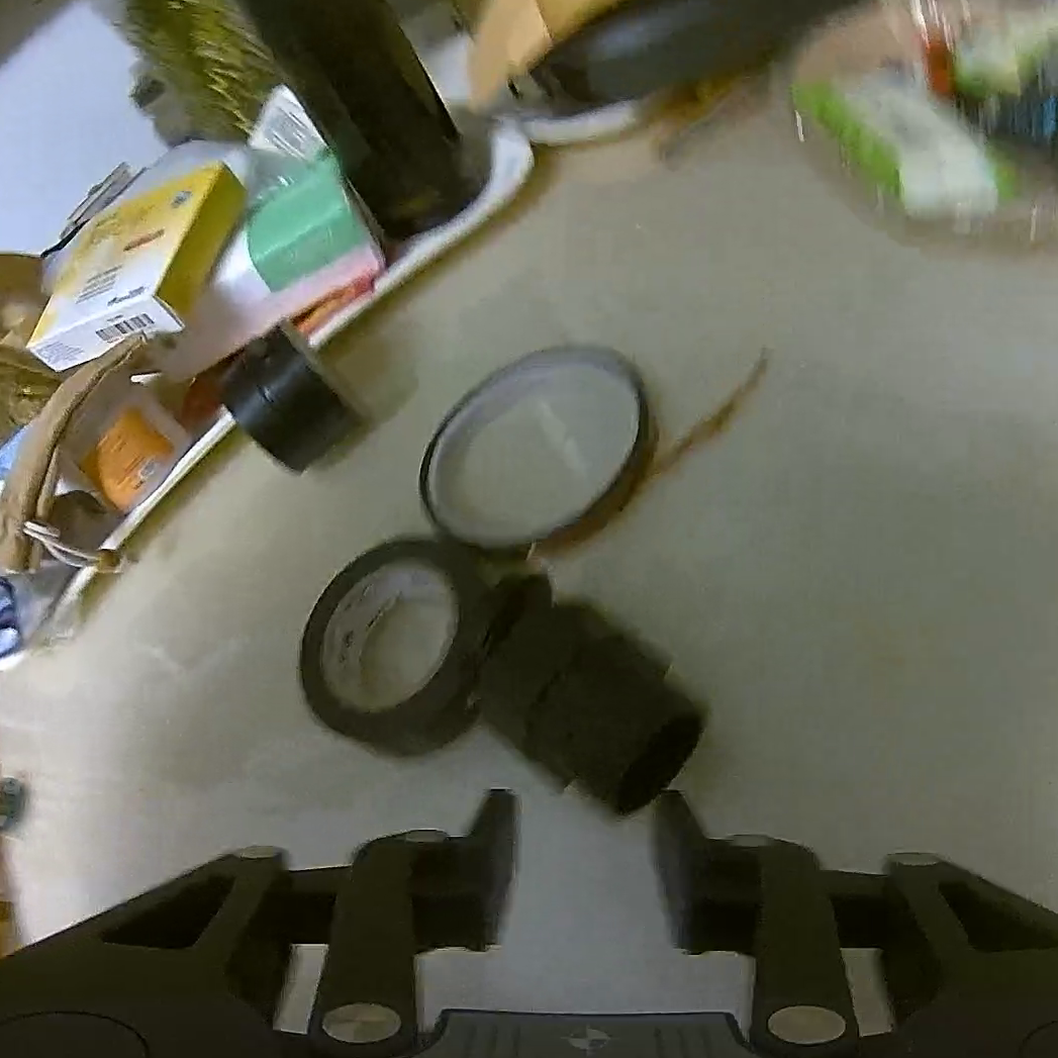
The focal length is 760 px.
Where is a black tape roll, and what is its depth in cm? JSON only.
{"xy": [396, 719], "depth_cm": 22.5}
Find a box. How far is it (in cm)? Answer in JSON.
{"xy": [138, 268], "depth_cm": 29.2}
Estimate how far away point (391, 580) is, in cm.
25.3
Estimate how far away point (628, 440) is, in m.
0.259
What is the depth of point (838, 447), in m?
0.233
